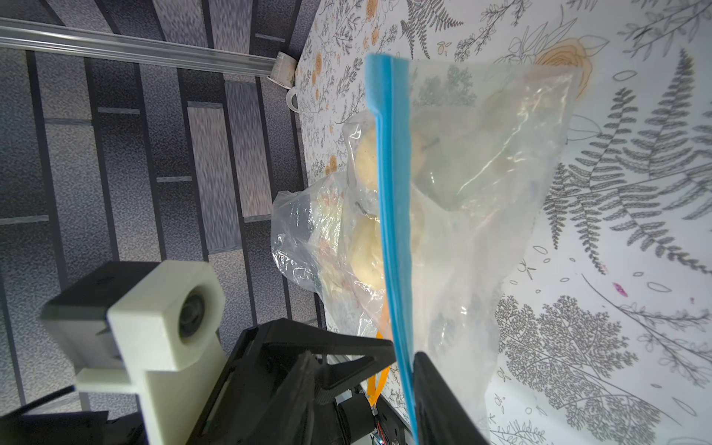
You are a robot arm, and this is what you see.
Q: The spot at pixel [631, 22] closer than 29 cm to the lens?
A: Yes
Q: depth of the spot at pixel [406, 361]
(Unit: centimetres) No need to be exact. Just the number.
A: 9
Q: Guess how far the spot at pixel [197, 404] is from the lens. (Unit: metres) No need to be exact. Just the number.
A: 0.12
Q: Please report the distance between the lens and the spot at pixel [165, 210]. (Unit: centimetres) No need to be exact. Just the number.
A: 60
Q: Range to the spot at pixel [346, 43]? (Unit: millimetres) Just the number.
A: 413
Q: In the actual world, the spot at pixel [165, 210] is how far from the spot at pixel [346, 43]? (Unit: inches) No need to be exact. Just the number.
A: 21
